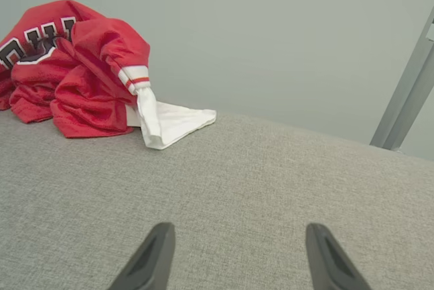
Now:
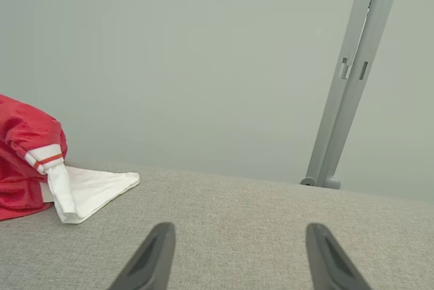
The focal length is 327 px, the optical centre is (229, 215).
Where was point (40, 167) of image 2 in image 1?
[131, 86]
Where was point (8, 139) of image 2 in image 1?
[103, 53]
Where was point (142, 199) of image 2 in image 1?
[219, 136]
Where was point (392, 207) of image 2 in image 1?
out of view
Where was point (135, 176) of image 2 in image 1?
[212, 114]
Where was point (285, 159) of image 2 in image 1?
[350, 124]
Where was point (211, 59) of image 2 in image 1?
[289, 6]
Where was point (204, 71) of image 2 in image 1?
[280, 19]
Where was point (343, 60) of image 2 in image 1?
[433, 19]
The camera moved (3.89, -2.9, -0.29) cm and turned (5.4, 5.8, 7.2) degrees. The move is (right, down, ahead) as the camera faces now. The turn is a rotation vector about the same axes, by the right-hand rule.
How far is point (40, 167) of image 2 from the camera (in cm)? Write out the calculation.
Same point in image 1: (131, 86)
Lens distortion: small
Corrected for the turn = (131, 86) rotated by (-5.4, -5.8, -7.2) degrees = (84, 131)
Parallax in x = 84 - 40 = 44 px
Pixels from centre = 84 - 229 = -145 px
Depth = (focal length * move right - pixels from centre * move ahead) / parallax = (327 * 3.89 - (-145) * (-0.29)) / 44 = (1272.03 - 42.05) / 44 = 1229.98 / 44 = 28.0 cm
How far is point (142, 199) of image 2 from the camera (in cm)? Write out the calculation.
Same point in image 1: (219, 136)
Lens distortion: small
Corrected for the turn = (219, 136) rotated by (-5.4, -5.8, -7.2) degrees = (178, 171)
Parallax in x = 178 - 142 = 36 px
Pixels from centre = 178 - 229 = -51 px
Depth = (focal length * move right - pixels from centre * move ahead) / parallax = (327 * 3.89 - (-51) * (-0.29)) / 36 = (1272.03 - 14.79) / 36 = 1257.24 / 36 = 34.9 cm
